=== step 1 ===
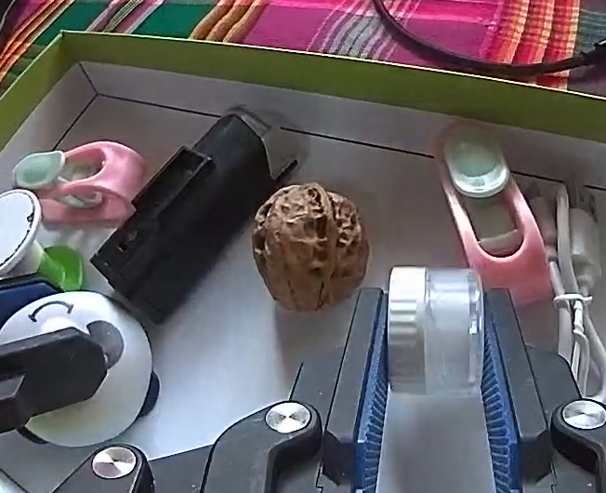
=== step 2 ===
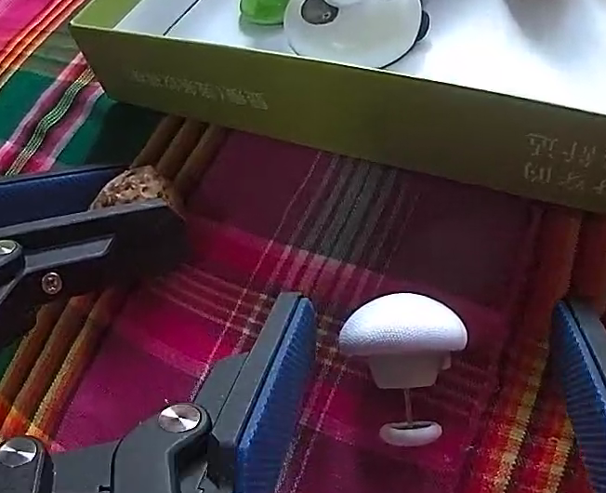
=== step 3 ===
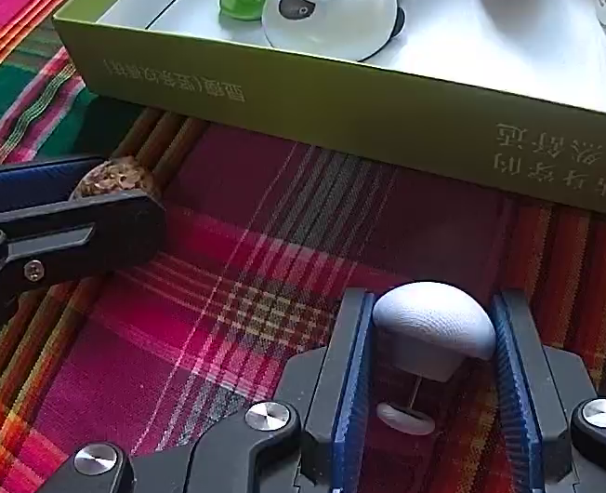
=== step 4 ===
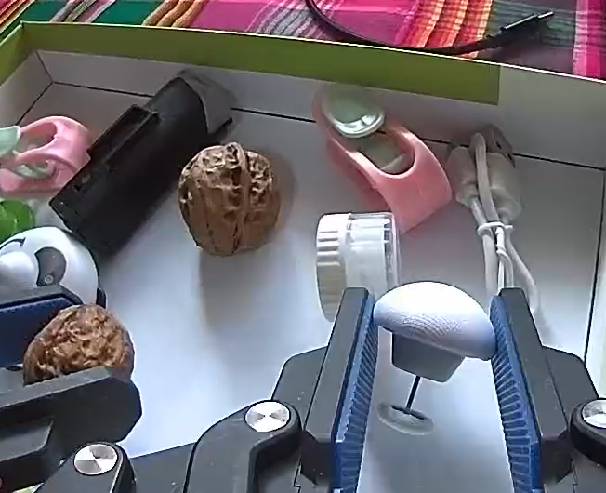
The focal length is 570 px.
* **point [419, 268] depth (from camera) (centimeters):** 15.3
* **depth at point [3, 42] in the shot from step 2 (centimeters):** 26.8
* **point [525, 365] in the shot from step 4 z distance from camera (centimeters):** 8.9
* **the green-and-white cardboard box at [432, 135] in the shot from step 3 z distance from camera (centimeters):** 13.4
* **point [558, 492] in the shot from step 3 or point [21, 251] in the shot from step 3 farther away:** point [21, 251] in the shot from step 3
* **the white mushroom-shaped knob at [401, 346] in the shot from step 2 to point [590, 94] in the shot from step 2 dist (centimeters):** 10.0
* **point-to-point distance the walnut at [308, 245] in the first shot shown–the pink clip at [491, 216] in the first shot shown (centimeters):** 4.3
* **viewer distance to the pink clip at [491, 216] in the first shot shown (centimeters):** 12.9
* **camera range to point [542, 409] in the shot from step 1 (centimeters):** 8.0
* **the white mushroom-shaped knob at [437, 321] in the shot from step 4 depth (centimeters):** 10.8
